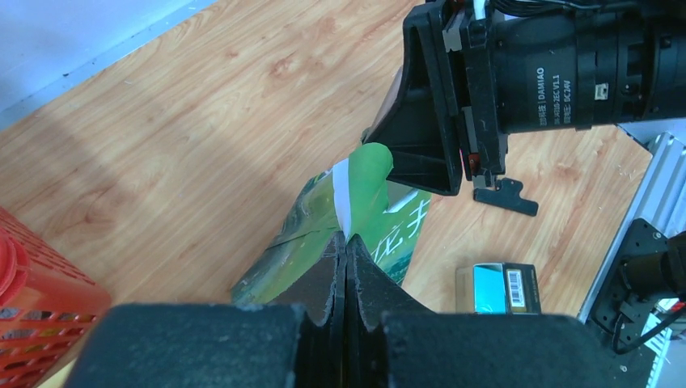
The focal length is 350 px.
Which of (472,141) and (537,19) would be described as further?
(472,141)

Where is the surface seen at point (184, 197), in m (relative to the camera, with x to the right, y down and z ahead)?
(-0.203, 0.000, 0.428)

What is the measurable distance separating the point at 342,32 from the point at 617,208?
52.9 centimetres

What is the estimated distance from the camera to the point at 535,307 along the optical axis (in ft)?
1.410

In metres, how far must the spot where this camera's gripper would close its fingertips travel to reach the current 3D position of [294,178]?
0.327

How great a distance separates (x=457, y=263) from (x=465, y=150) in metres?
0.317

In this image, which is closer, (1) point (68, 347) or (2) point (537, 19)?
(2) point (537, 19)

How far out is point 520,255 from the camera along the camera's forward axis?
0.496m

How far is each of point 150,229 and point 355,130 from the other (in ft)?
0.969

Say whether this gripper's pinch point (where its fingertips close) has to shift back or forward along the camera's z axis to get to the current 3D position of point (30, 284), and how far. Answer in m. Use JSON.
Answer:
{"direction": "forward", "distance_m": 0.062}

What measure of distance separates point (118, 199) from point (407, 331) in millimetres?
472

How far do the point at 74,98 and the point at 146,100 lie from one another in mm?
84

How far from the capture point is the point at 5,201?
38.7 cm

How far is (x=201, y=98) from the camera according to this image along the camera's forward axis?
47.6cm

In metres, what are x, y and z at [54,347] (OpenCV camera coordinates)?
(-0.266, 0.135, 0.312)

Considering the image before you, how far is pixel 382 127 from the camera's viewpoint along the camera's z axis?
0.672 ft

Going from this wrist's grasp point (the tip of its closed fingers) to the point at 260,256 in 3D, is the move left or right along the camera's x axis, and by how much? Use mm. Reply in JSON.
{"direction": "left", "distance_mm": 103}

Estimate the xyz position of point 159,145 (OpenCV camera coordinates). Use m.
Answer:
(-0.242, -0.066, 0.443)

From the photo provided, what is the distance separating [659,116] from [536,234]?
1.339 feet

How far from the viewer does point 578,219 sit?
1.764 feet

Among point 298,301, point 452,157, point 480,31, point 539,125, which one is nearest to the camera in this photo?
point 298,301

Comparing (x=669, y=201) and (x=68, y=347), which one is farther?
(x=669, y=201)

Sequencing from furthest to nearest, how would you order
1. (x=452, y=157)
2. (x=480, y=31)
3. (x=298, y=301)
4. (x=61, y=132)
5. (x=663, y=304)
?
1. (x=663, y=304)
2. (x=61, y=132)
3. (x=452, y=157)
4. (x=480, y=31)
5. (x=298, y=301)

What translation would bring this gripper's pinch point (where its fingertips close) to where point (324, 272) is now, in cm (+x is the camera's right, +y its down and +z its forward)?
(-0.5, 0.3, -5.2)

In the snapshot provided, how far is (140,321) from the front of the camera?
3.2 cm

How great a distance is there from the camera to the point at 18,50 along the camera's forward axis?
0.403 m

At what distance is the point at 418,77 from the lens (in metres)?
0.171
